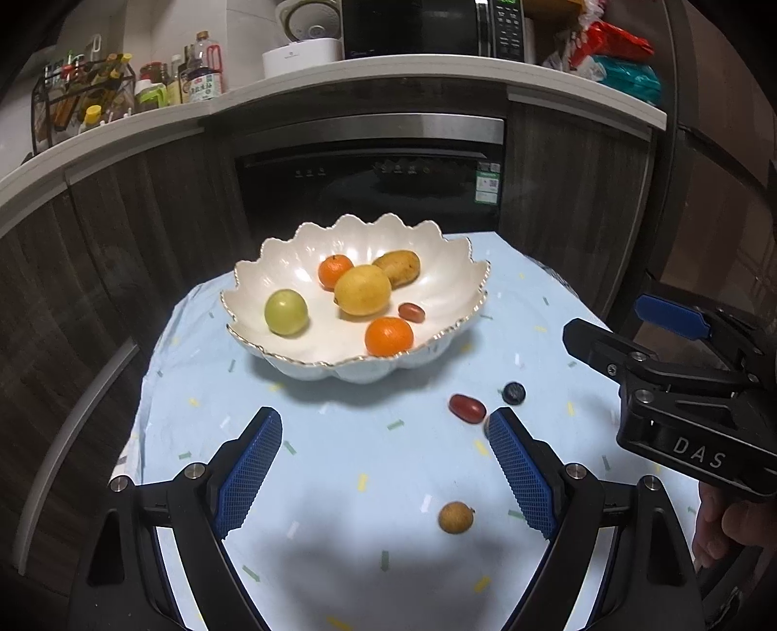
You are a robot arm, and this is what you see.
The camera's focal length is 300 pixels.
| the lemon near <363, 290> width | 61 mm |
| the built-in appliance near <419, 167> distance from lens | 510 mm |
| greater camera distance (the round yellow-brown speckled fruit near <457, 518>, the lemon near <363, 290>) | the lemon |
